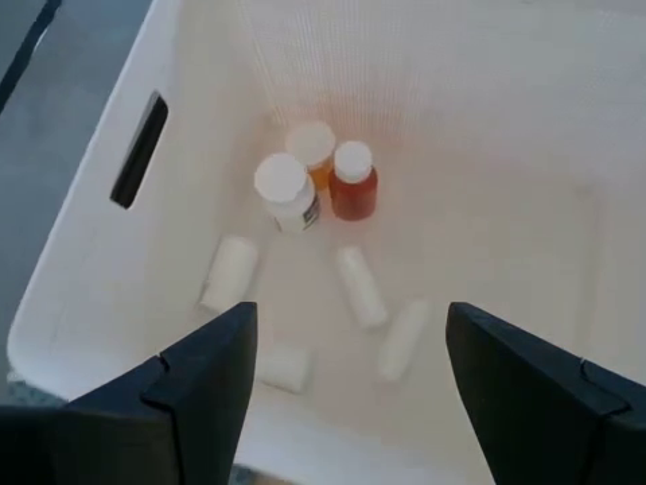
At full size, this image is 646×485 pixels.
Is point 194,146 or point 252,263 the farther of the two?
point 252,263

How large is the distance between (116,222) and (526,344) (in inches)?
10.09

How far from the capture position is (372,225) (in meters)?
0.436

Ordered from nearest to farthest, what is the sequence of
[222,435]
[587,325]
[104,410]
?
[104,410], [222,435], [587,325]

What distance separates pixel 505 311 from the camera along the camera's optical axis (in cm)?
40.6

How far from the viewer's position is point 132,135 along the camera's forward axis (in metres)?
0.264

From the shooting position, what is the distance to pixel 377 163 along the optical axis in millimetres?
454

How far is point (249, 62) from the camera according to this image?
0.377m

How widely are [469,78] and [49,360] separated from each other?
35.6 cm

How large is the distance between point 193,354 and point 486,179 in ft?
1.380

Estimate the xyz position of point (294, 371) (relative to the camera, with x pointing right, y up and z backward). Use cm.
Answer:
(-2.6, -11.4, -38.5)

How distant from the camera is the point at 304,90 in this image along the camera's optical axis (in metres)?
0.418

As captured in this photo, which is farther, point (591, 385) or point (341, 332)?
point (341, 332)

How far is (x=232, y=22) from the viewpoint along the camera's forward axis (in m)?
0.335

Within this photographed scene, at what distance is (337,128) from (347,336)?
0.213 meters

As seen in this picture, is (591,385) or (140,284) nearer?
(591,385)

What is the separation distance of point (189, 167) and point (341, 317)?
19.1cm

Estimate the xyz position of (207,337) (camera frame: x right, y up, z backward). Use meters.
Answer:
(-0.022, -0.018, -0.082)

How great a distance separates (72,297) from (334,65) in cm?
27.7

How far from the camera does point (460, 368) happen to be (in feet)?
0.319

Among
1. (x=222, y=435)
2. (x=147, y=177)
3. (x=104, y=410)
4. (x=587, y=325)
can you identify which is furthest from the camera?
(x=587, y=325)

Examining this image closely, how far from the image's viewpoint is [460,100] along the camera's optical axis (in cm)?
38.2

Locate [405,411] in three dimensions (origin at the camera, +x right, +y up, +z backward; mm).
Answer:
(71, -146, -378)
